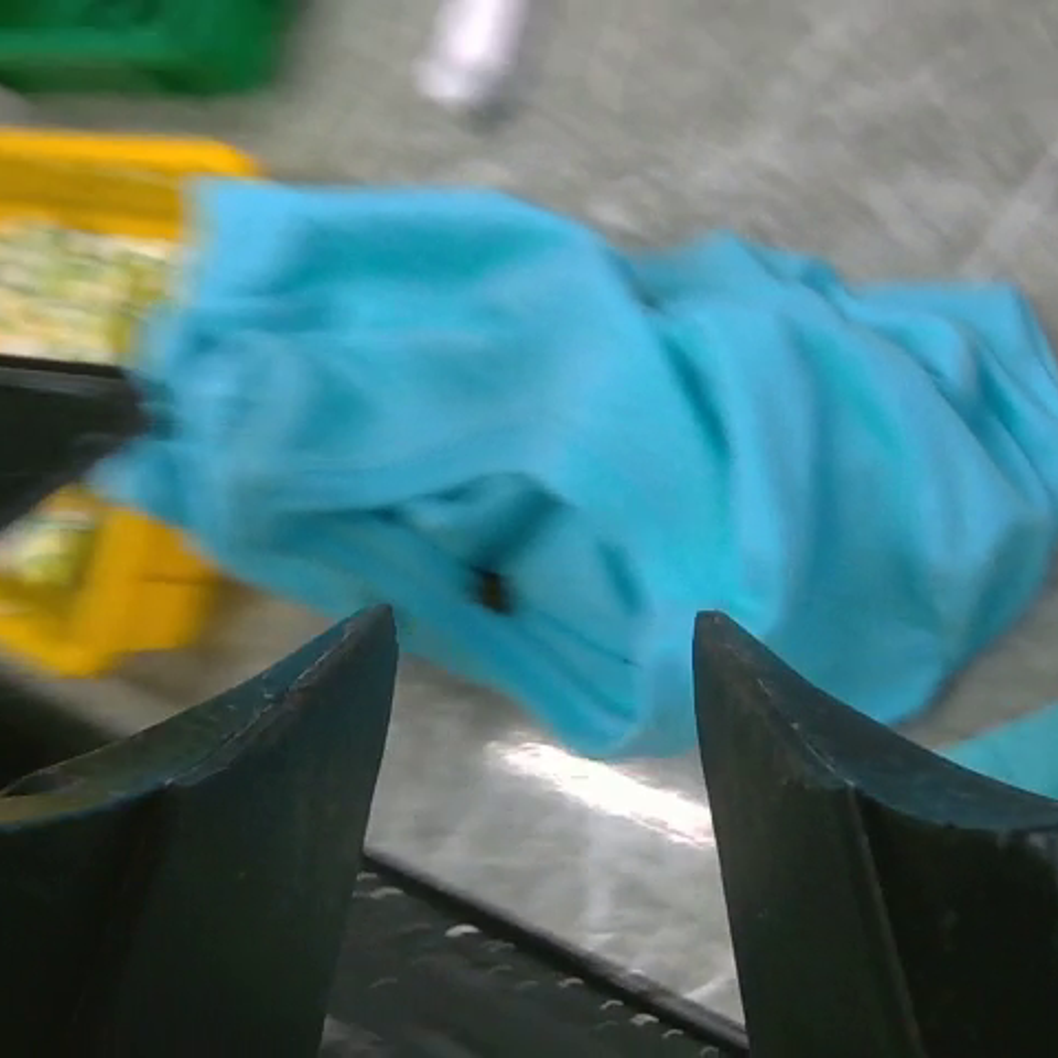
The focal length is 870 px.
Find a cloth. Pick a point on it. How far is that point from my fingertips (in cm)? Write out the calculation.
Where the fingertips would meet: pixel (539, 632), depth ≈ 14.9 cm
Cloth: pixel (424, 395), depth ≈ 33.3 cm
Ahead = object depth - fingertip depth = 33.3 - 14.9 = 18.4 cm
Right of the fingertips ≈ -5.1 cm
Down from the fingertips ≈ -6.8 cm
Straight-line distance = √(ahead² + right² + down²) = √(18.4² + (-5.1)² + (-6.8)²) = 20.3 cm
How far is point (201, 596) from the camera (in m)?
0.428
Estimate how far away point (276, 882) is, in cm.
9.2
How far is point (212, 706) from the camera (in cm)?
9.8
